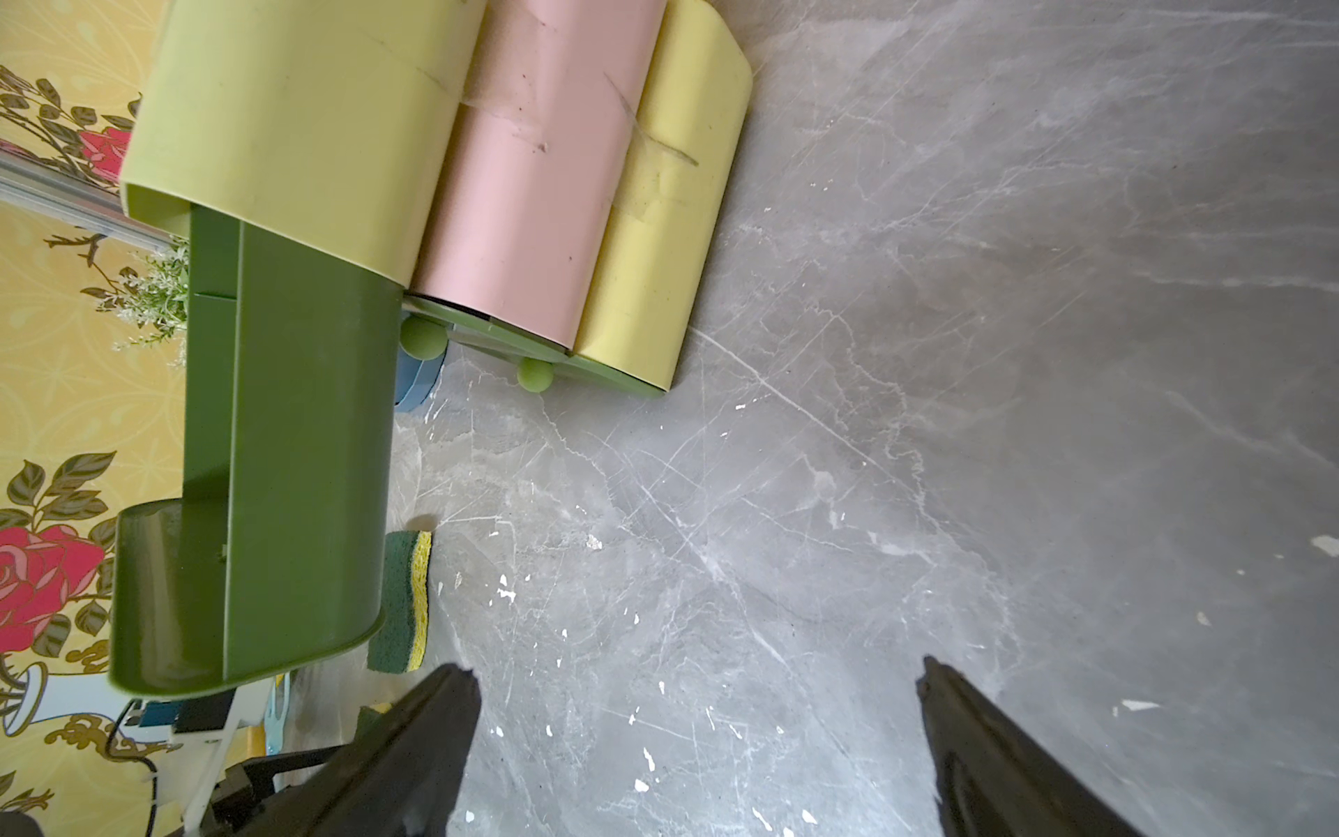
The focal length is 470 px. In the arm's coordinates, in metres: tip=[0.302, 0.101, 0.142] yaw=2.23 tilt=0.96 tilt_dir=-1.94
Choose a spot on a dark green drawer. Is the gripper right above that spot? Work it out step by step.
Dark green drawer: at (289, 463)
Going straight down, the gripper lands at: (880, 638)
Offset right in the image ~ -0.126 m
Offset up in the image ~ 0.052 m
Image right, in the arm's axes = (cos(yaw), sin(yaw)) = (cos(2.23), sin(2.23)) = (-0.612, 0.790)
Image up, in the arm's axes = (-sin(yaw), cos(yaw)) = (-0.790, -0.612)
Move = offset right * image right + offset up * image up = -0.126 * (-0.612, 0.790) + 0.052 * (-0.790, -0.612) = (0.036, -0.131) m
Goal = tip + move = (0.302, 0.101) + (0.036, -0.131) = (0.338, -0.030) m
Distance to move = sqrt(0.036**2 + (-0.131)**2) = 0.136 m
Lined up (within 0.02 m)? 0.136 >= 0.02, so no
